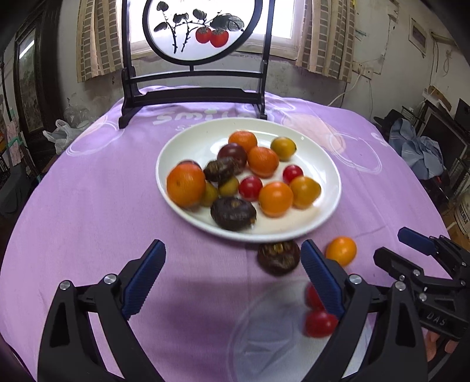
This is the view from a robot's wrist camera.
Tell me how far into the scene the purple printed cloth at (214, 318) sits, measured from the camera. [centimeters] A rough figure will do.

13 cm, roughly.

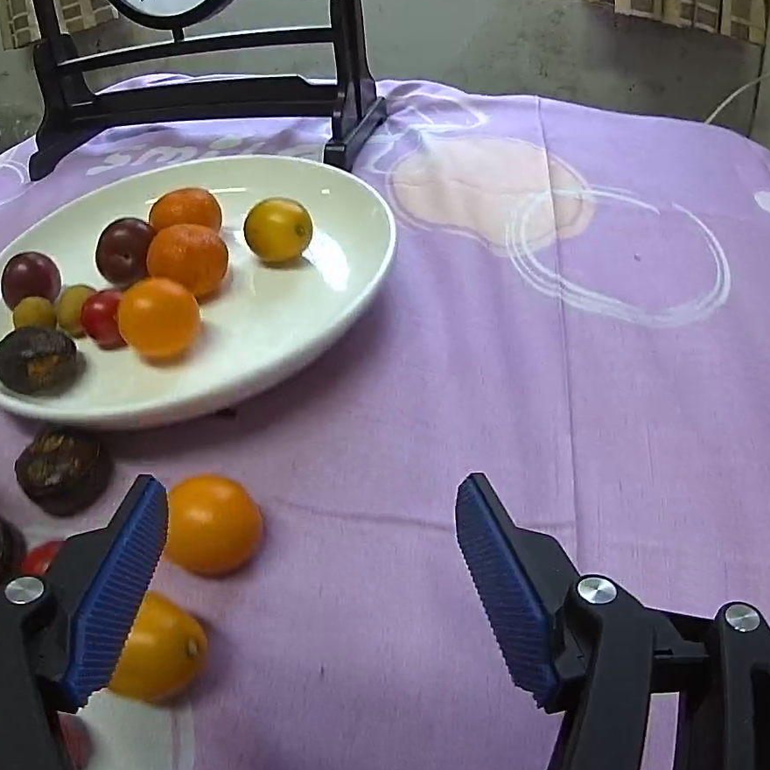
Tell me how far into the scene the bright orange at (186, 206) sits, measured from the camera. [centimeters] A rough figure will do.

31 cm, roughly.

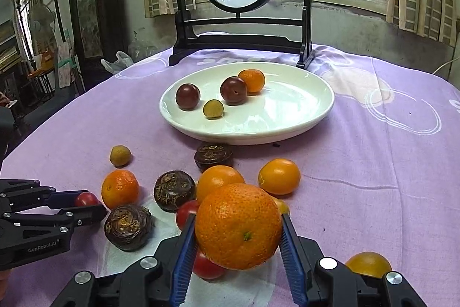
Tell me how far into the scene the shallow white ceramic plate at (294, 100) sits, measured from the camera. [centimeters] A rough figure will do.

34 cm, roughly.

